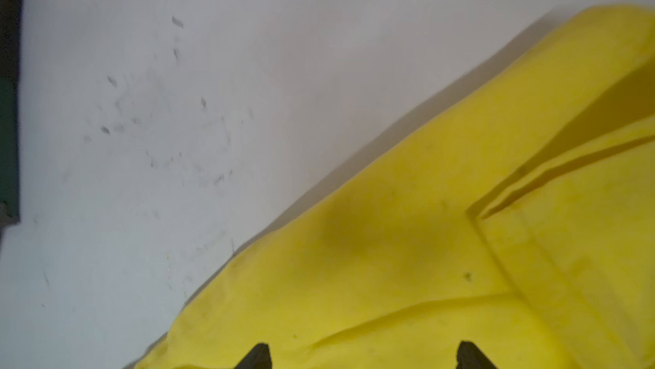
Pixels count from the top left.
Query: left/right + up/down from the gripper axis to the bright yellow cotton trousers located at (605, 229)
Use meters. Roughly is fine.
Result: right 0.12 and up 0.03
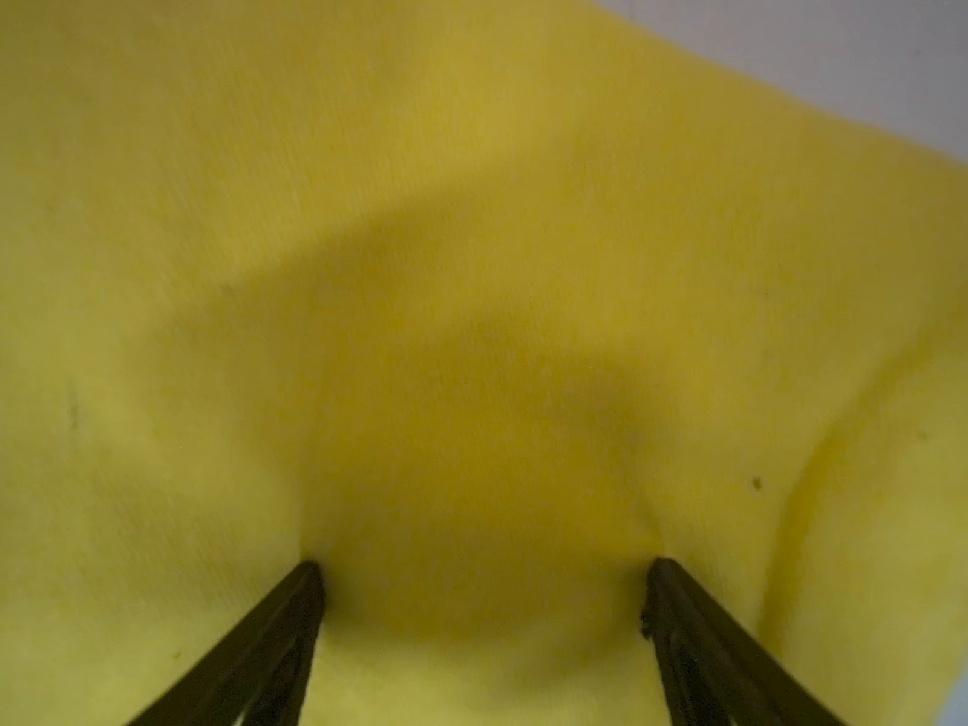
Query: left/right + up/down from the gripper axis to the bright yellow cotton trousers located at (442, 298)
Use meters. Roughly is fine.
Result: left 0.01 and up 0.06
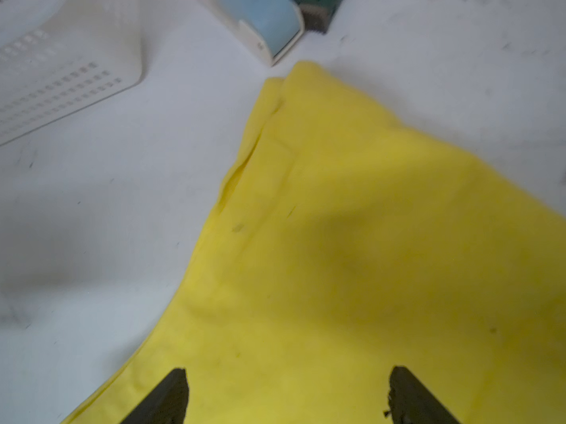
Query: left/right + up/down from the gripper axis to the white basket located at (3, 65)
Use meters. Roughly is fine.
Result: left 0.24 and up 0.11
